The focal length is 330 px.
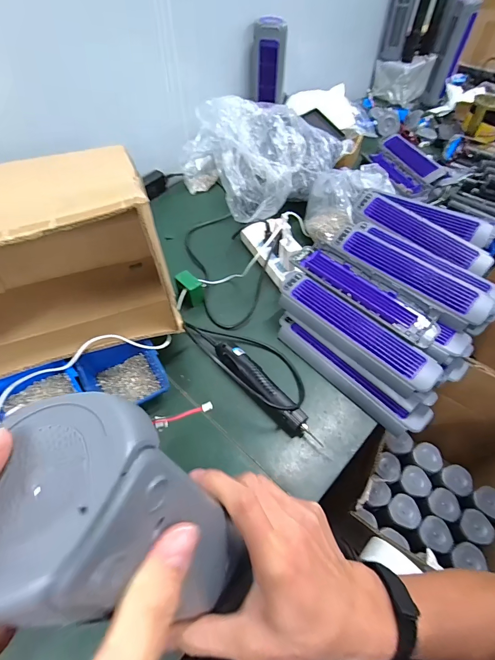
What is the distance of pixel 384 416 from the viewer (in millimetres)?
536

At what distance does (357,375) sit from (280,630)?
39.9 cm

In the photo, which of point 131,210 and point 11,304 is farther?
point 11,304

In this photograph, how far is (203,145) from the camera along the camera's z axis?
91.4 cm

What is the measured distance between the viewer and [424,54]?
1357 millimetres

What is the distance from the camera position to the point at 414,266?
607mm

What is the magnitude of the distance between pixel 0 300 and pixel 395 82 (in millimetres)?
1568

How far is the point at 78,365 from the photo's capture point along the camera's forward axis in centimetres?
52.7

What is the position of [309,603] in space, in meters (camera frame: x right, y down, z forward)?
(0.040, 0.177, 0.206)

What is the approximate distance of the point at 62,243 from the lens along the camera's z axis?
0.69 metres

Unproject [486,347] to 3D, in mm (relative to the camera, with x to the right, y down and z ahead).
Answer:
(1097, 84, 1470)

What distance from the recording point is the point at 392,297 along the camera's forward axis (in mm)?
581

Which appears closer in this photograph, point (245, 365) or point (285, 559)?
point (285, 559)

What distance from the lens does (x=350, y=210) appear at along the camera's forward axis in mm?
767

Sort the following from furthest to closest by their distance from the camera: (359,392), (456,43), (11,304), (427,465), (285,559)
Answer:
(456,43) → (427,465) → (11,304) → (359,392) → (285,559)

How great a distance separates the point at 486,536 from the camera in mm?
777

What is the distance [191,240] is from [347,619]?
0.74 m

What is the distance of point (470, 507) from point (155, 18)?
1.41 meters

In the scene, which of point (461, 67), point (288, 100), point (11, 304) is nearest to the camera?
point (11, 304)

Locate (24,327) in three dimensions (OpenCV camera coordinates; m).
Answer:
(-0.459, -0.004, 0.710)

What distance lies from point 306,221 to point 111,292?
0.48m

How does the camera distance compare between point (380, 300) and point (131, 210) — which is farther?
point (380, 300)

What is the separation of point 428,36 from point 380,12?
0.22m
